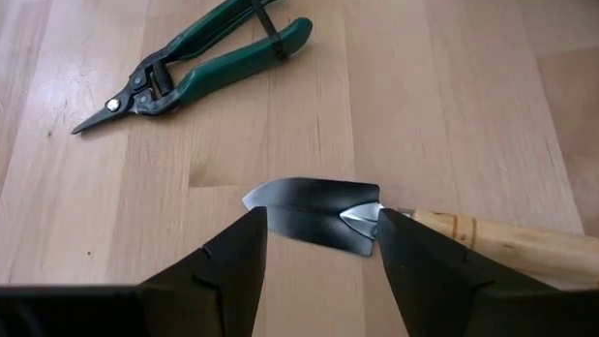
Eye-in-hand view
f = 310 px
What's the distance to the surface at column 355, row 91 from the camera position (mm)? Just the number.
173
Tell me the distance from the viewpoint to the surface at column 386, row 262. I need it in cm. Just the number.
9.8
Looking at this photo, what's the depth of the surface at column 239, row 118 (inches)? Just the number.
7.2
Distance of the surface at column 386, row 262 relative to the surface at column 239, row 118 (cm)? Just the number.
12.0
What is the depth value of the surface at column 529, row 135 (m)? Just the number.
0.147
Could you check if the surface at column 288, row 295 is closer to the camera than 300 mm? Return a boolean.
True
